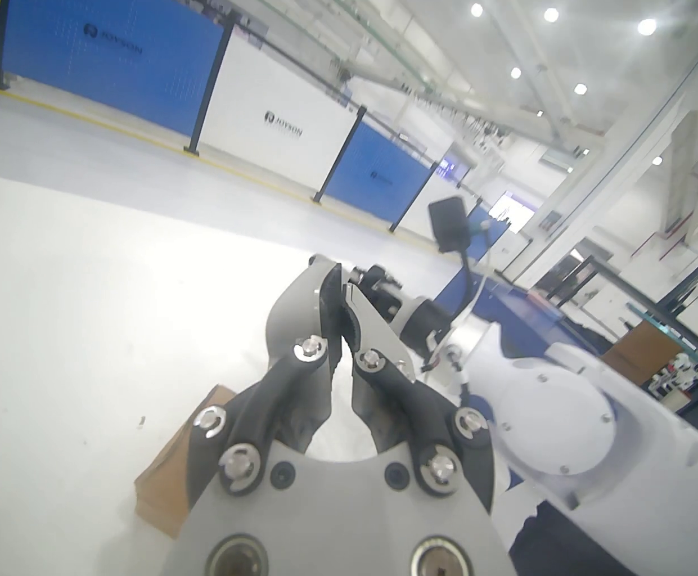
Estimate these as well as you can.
Q1. Pixel 613,243 vs pixel 64,160: is the first one farther from the camera? (Y/N)
A1. Y

Q2. What depth does the camera see pixel 412,88 at?
A2. ~5.44 meters

Q3. Which is nearer in depth, pixel 363,56 or pixel 218,433?
A3. pixel 218,433

Q4. distance from camera to pixel 375,509?
A4. ~0.05 meters

Q5. Looking at this photo, what's the depth of pixel 172,421?
A5. ~0.24 meters

